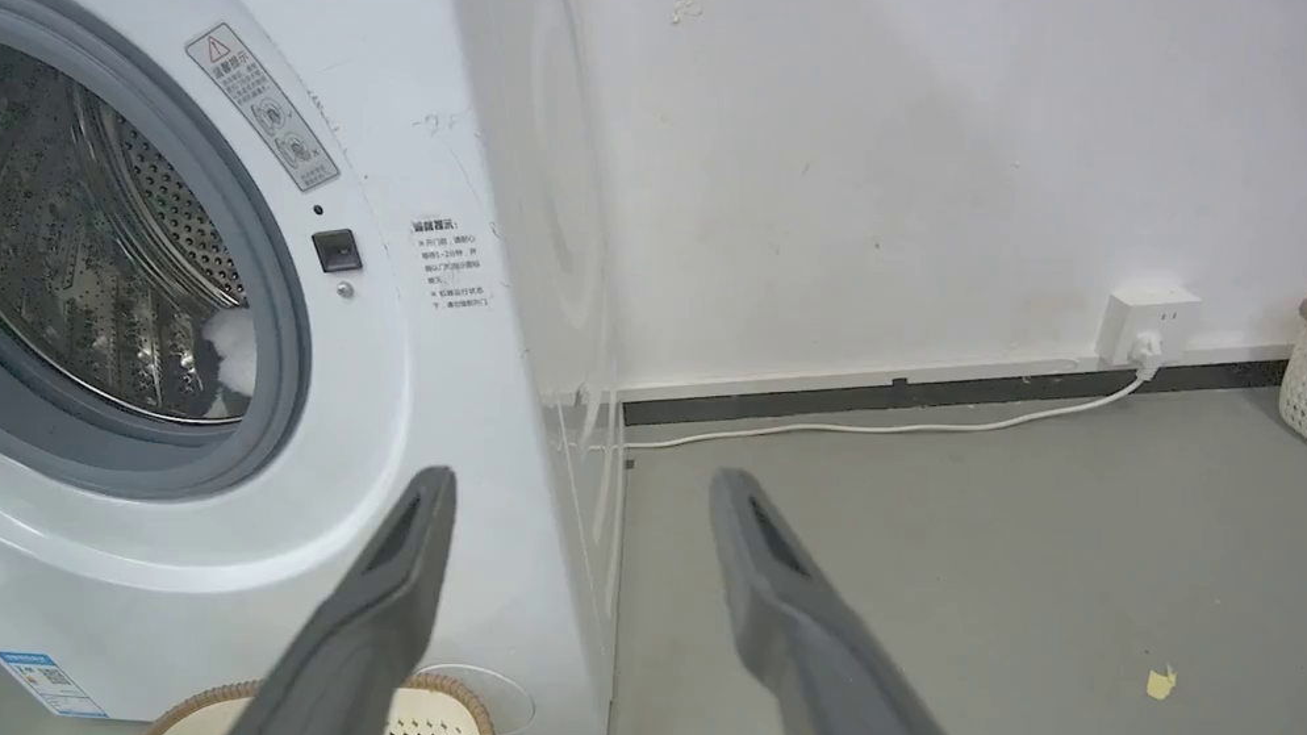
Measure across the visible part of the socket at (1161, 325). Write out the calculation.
Real size ≈ 10.9 cm
Edge pixels: (1102, 325), (1195, 325)
Apparent size = 1195 - 1102 = 93 px
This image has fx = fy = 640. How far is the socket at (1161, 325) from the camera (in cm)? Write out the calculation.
Depth = focal length * real size / apparent size = 640 * 10.9 / 93 = 75.0 cm
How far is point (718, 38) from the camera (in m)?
0.69
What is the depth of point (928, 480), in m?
0.80
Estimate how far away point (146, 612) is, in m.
0.53
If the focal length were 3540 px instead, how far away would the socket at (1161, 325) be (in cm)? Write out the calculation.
Depth = focal length * real size / apparent size = 3540 * 10.9 / 93 = 414.9 cm
